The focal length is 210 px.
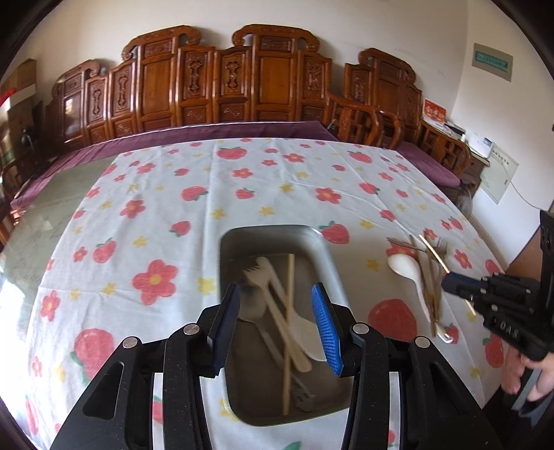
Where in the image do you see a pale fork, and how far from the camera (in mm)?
[255,277], 236 mm

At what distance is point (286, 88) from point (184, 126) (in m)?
0.637

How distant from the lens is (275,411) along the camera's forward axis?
0.507ft

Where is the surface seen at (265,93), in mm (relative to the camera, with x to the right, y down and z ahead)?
(-64, -823, 1040)

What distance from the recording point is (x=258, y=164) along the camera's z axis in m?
0.480

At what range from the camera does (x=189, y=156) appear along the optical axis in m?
0.495

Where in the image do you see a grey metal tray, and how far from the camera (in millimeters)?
[331,266], 227 millimeters

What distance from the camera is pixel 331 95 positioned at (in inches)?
40.21

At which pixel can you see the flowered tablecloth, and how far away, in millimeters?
[173, 207], 350 millimeters

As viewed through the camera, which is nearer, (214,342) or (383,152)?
(214,342)

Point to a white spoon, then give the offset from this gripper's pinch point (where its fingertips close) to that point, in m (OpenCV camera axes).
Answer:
(403, 266), offset (0.188, 0.011, 0.143)

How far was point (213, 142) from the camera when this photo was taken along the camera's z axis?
0.566 meters

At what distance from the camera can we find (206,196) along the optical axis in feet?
1.234

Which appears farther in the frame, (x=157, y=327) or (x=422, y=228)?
(x=422, y=228)

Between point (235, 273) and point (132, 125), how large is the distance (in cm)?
130.2

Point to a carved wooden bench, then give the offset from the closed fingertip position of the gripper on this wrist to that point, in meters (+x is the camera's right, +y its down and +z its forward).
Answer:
(242, 75), offset (-0.195, -0.947, 0.825)

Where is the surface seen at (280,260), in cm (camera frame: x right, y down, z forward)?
(0.6, 3.3, 28.3)

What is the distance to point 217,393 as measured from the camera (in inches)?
6.40

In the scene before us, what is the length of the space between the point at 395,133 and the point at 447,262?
688mm

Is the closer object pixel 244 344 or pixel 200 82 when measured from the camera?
pixel 244 344

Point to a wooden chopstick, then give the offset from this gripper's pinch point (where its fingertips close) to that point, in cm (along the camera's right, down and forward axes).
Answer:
[289,311], offset (1.5, 5.0, 9.6)

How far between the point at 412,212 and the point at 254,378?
452 mm

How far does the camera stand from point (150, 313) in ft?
0.696
